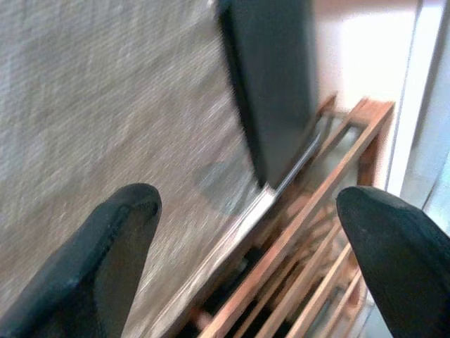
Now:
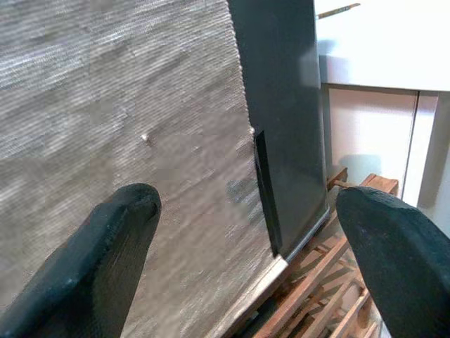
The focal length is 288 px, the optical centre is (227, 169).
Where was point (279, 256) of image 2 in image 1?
[263, 192]
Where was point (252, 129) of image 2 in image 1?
out of view
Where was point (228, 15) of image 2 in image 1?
out of view
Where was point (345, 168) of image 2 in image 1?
[334, 95]
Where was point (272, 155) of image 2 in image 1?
[245, 41]
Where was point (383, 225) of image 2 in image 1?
on the gripper
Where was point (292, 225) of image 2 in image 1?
[278, 152]
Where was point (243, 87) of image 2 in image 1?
out of view
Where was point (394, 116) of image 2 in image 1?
[392, 16]
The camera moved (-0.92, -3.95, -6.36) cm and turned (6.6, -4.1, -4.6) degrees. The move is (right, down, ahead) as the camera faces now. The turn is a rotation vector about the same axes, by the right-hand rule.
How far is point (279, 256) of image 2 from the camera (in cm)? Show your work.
In image 1: (263, 192)
Lens distortion: small
Without the rotation = (263, 192) rotated by (-6.6, 4.1, 4.6) degrees = (282, 230)
Shift in y = 230 − 256 = -26 px
Pixels from centre = 230 − 169 = 61 px
Depth = (focal length × move down − pixels from centre × move ahead) / shift = (288 × (-3.95) − 61 × (-6.36)) / (-26) = (-1137.6 − (-387.96)) / (-26) = -749.64 / (-26) = 28.8 cm
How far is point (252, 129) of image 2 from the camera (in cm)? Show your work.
In image 1: out of view, so can't triangulate
Depth by eye ≈ 20.1 cm
